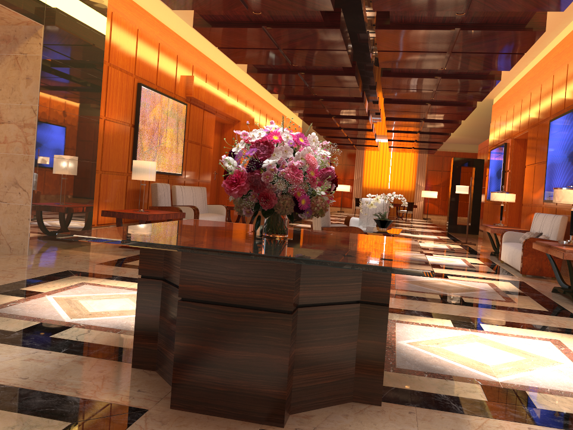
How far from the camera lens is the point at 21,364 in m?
2.77

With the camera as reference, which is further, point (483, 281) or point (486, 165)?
point (486, 165)

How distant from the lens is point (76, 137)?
7011 millimetres

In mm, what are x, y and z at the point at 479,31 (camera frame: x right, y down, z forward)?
(2550, -2420, 6898)

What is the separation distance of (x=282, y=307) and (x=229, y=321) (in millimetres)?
243

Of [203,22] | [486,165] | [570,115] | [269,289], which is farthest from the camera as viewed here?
[486,165]

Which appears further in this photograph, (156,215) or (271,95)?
(271,95)

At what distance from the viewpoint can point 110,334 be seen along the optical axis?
11.2 ft

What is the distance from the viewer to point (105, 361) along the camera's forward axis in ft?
9.53

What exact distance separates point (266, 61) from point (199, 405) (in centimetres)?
787

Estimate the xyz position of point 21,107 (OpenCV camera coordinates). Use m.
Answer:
(-3.18, -1.29, 6.27)

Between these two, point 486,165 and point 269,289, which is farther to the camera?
point 486,165

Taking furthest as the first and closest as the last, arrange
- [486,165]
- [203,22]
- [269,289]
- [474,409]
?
1. [486,165]
2. [203,22]
3. [474,409]
4. [269,289]

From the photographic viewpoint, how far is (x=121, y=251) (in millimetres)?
7220

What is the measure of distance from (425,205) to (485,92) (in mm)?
18704

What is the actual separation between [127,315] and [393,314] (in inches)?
87.8

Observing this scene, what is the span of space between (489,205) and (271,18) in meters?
9.93

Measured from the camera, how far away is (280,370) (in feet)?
7.44

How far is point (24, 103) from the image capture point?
6.26 metres

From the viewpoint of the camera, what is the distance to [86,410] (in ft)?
7.52

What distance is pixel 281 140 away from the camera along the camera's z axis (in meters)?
2.95

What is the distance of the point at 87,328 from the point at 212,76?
935 centimetres

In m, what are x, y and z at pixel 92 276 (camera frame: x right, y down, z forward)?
(-1.95, 0.61, 5.32)
